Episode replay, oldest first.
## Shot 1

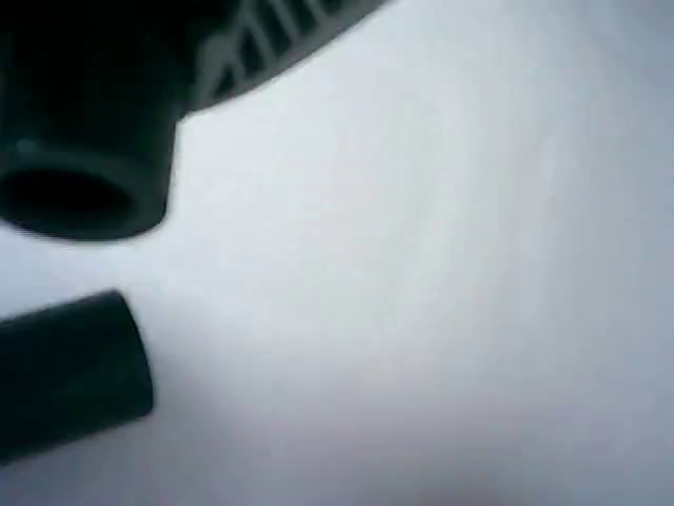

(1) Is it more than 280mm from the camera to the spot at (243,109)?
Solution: No
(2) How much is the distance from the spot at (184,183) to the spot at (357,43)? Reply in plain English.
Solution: roughly 81mm
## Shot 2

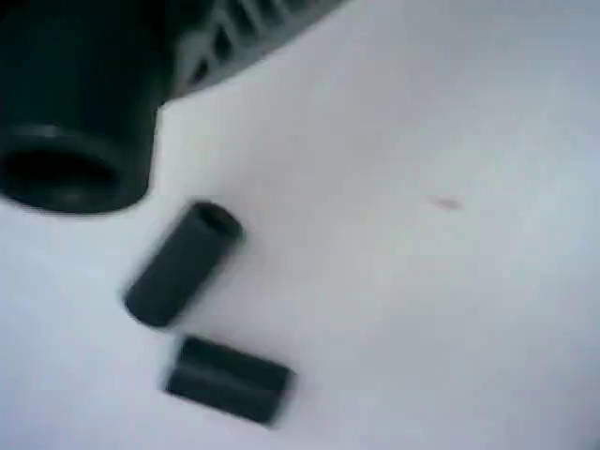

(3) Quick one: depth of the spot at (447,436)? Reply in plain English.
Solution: That's 239mm.
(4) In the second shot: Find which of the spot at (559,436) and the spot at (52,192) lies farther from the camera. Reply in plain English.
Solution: The spot at (559,436) is more distant.
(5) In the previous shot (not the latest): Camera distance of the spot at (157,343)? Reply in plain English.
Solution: Depth: 204mm.
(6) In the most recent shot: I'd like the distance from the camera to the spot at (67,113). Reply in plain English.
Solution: I'd estimate 56mm.
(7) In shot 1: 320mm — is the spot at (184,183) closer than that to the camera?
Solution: Yes
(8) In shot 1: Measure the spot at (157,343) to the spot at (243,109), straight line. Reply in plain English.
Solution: I get 105mm.
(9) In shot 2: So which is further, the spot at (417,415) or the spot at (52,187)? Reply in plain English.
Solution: The spot at (417,415) lies farther out.
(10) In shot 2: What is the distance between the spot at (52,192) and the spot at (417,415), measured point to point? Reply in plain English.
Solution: My estimate is 235mm.
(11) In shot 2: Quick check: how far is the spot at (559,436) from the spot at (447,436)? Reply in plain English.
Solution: Approximately 69mm.
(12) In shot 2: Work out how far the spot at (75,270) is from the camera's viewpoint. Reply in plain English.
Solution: About 244mm from the camera.
